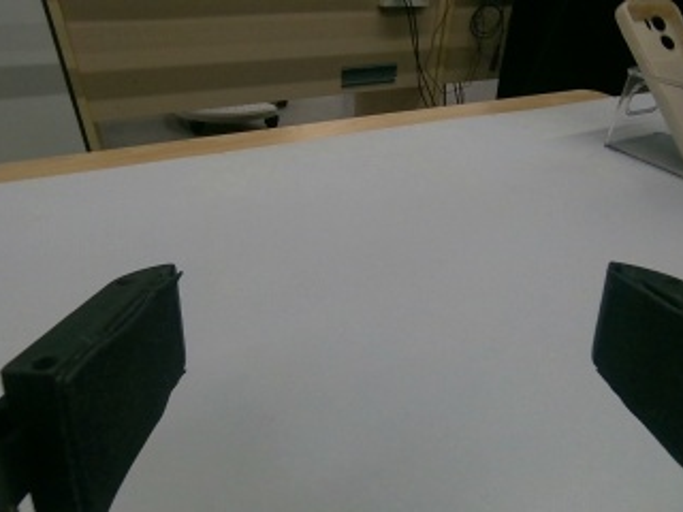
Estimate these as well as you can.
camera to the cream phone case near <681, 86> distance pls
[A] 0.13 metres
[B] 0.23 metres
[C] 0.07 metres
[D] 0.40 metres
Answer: [D] 0.40 metres
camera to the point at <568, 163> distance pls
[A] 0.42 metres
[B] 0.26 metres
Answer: [A] 0.42 metres
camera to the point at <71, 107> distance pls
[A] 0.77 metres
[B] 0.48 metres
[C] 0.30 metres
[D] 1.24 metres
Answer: [D] 1.24 metres
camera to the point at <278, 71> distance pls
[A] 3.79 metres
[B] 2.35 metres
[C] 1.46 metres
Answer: [C] 1.46 metres
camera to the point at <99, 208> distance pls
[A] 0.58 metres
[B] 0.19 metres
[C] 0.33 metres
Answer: [C] 0.33 metres
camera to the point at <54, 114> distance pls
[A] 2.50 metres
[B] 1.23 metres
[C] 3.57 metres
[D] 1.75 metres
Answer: [B] 1.23 metres
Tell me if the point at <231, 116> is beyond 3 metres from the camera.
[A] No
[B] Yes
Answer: [A] No
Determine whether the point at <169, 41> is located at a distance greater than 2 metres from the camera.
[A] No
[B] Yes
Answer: [A] No
